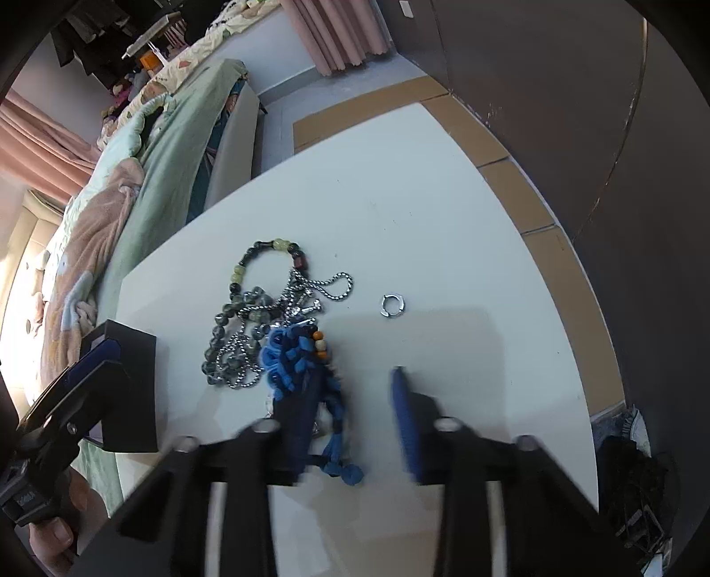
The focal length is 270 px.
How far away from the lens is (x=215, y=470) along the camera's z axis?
6.3 centimetres

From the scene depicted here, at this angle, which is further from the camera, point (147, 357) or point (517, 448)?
point (147, 357)

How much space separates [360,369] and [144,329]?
9.82 inches

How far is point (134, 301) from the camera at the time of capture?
10.24 inches

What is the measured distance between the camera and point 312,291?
0.165 meters

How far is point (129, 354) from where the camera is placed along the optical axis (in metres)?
0.182

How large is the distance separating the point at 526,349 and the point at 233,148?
3.269 feet

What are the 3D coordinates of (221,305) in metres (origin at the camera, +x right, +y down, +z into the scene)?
(-0.103, 0.001, 0.193)

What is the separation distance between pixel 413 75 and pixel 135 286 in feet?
4.492

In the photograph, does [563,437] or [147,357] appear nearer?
[563,437]

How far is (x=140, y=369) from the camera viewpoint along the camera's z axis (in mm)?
190

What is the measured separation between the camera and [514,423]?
0.101 m

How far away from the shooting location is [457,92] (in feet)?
2.435

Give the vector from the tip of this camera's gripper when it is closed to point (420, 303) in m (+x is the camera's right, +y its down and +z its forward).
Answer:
(0.033, -0.037, 0.009)

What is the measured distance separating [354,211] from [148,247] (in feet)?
1.364

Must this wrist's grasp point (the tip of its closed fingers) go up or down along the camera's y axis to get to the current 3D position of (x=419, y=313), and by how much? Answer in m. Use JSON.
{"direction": "up", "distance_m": 0.032}

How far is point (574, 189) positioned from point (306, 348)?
63.4 cm

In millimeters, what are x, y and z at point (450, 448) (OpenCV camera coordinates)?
(28, 43, 69)

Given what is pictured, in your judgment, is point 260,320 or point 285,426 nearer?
point 285,426

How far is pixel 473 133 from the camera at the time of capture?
0.697m

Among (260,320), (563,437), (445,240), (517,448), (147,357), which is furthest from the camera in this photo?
(147,357)

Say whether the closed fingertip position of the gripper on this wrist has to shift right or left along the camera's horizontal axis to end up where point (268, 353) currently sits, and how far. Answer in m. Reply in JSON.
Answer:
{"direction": "left", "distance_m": 0.043}

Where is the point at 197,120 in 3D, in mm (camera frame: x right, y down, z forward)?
(-475, -553, 580)

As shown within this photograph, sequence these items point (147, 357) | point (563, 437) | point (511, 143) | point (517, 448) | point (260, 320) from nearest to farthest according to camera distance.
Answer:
point (517, 448) → point (563, 437) → point (260, 320) → point (147, 357) → point (511, 143)

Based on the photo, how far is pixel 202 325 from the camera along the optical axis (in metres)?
0.195

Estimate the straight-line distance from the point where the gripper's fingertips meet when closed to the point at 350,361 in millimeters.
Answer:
15

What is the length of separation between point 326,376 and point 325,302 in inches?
1.95
